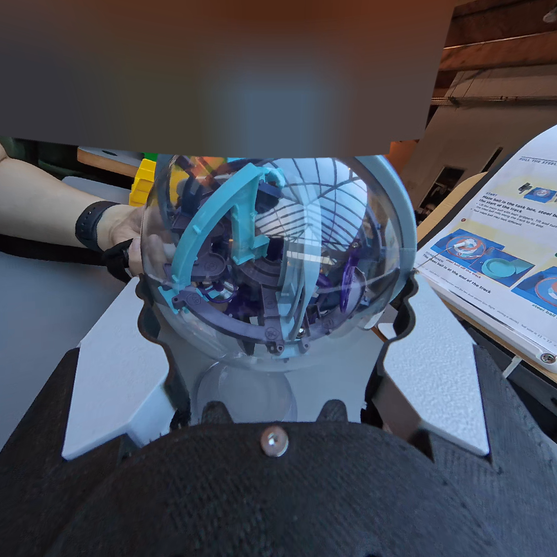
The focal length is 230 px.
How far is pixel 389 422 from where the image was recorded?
0.067 meters

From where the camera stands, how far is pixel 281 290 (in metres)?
0.109

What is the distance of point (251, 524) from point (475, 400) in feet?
0.200

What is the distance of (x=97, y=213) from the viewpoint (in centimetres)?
25.0

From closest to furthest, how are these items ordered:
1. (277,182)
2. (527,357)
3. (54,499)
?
(54,499) → (277,182) → (527,357)

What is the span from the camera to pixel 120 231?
0.785 feet

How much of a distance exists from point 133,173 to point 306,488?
0.814 m

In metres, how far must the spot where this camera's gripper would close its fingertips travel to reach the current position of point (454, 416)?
0.115

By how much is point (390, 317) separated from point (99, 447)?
1.981 feet

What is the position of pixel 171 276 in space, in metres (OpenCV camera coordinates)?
(-0.050, -0.001, 0.109)

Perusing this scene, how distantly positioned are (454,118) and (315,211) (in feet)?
19.494

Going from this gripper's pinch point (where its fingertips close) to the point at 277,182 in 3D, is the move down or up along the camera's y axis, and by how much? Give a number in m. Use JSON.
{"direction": "up", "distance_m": 0.029}

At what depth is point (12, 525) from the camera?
43 mm

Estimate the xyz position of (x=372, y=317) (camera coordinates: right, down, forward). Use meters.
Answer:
(0.052, 0.021, 0.128)

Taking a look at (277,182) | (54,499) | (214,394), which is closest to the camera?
(54,499)

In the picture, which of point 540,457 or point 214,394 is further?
point 214,394

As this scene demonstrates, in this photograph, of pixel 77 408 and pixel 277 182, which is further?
pixel 277 182

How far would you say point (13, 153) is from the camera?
0.671 metres

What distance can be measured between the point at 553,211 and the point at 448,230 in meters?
0.124

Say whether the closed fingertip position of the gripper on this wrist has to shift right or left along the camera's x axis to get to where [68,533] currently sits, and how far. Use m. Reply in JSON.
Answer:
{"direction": "left", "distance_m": 0.033}

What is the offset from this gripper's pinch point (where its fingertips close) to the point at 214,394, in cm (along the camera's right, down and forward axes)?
(-6.4, 13.2, 8.6)

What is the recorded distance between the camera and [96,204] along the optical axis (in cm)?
26.0

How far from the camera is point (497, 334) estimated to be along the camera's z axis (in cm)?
32.4

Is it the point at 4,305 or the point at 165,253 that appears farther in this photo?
the point at 4,305

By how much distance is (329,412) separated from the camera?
5.8 centimetres

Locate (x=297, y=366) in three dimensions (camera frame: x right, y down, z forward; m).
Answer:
(0.011, 0.049, 0.130)
